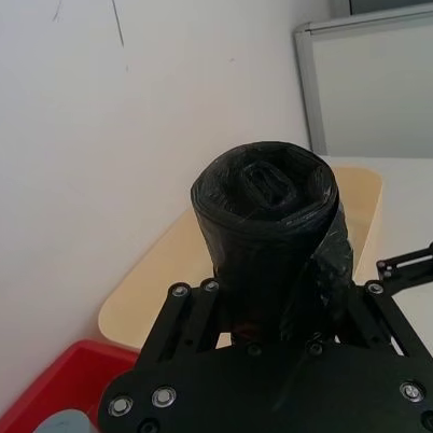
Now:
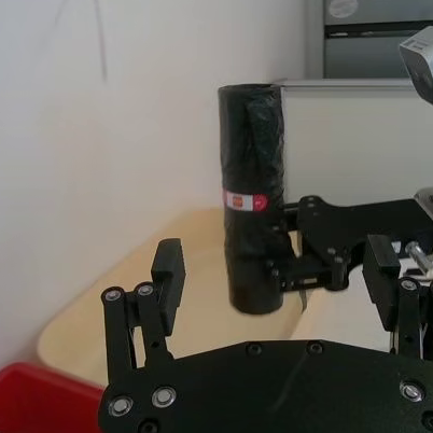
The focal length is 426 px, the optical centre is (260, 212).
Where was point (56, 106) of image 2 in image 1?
[78, 80]
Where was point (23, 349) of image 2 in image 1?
[86, 325]
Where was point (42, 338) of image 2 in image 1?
[101, 314]
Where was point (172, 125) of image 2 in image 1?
[199, 86]
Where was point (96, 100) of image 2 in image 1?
[118, 69]
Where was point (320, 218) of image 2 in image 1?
moved
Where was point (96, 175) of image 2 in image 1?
[129, 147]
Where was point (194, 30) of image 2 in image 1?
out of view
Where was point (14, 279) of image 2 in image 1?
[65, 260]
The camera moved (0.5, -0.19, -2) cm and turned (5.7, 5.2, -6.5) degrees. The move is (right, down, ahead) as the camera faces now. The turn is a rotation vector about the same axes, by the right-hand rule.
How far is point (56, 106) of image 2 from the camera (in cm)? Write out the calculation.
In image 1: (78, 80)
Lens distortion: small
Corrected for the turn = (78, 80) rotated by (-5.7, -5.2, 6.5) degrees = (51, 99)
Parallax in y = 99 - 106 = -7 px, too small to triangulate
Depth by eye ~ 42.6 cm
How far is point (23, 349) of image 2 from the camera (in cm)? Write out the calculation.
In image 1: (86, 325)
Lens distortion: small
Corrected for the turn = (86, 325) rotated by (-5.7, -5.2, 6.5) degrees = (17, 353)
Parallax in x = 17 - 23 = -6 px, too small to triangulate
Depth by eye ~ 43.6 cm
